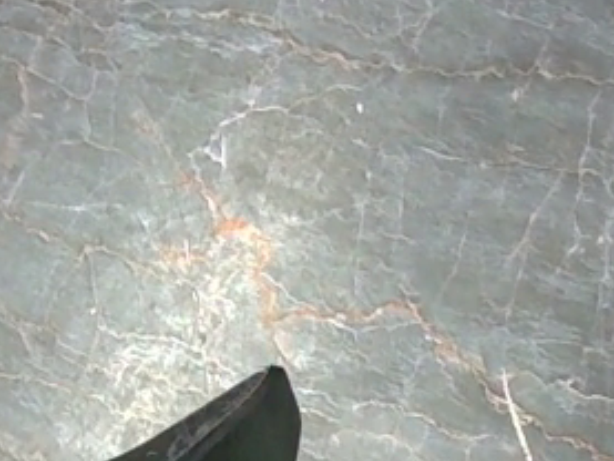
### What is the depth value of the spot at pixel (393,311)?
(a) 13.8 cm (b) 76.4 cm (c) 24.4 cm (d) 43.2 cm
c

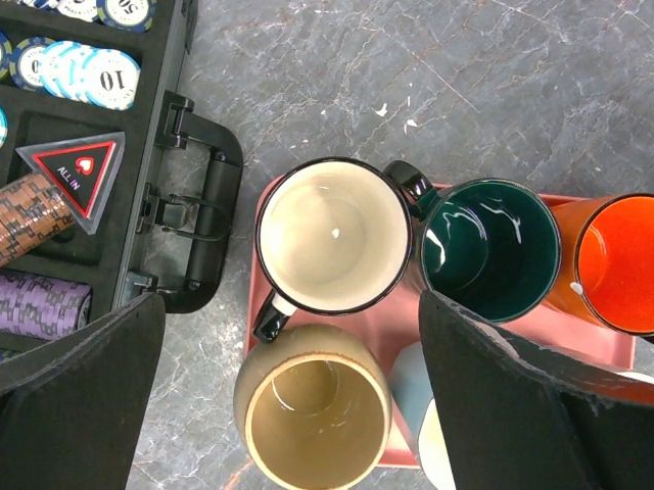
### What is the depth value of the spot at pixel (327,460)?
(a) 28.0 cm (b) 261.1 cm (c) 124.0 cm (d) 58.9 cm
a

